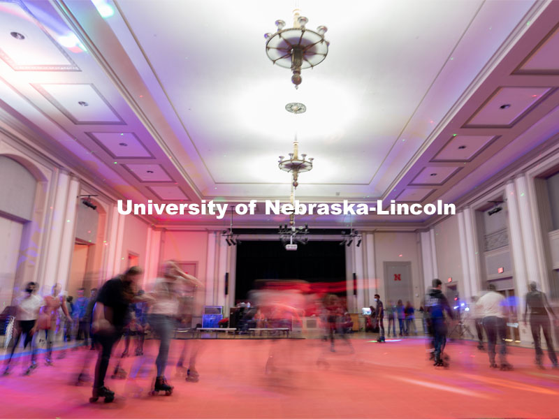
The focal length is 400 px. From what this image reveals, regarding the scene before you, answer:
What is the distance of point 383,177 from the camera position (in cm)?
1171

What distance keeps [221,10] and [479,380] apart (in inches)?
222

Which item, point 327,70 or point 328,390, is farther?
point 327,70

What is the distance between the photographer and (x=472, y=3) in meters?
5.10

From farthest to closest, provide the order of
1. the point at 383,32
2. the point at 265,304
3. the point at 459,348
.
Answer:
the point at 459,348
the point at 383,32
the point at 265,304

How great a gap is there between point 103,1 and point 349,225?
12.7 m

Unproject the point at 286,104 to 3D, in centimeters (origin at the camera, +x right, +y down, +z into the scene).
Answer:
(15, -205, 770)

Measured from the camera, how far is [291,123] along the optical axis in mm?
8528

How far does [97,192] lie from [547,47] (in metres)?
11.0

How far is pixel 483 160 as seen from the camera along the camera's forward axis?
9.54 metres

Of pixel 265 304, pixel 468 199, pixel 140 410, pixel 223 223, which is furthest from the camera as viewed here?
pixel 223 223

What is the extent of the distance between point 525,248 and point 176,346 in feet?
28.1

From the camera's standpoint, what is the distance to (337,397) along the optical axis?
370 centimetres

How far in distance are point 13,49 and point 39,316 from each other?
390cm

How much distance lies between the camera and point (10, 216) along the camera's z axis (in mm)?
8321

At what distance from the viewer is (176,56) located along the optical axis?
20.7ft

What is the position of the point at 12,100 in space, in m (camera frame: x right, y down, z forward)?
(-4.81, -1.96, 7.22)

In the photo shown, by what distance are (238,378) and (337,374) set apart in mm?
1272

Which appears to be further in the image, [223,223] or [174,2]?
[223,223]

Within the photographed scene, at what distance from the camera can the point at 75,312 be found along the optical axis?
379 inches

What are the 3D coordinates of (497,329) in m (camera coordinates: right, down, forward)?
(3.03, 1.67, 5.45)

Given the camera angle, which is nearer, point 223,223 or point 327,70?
point 327,70

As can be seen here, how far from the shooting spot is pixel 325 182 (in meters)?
12.3
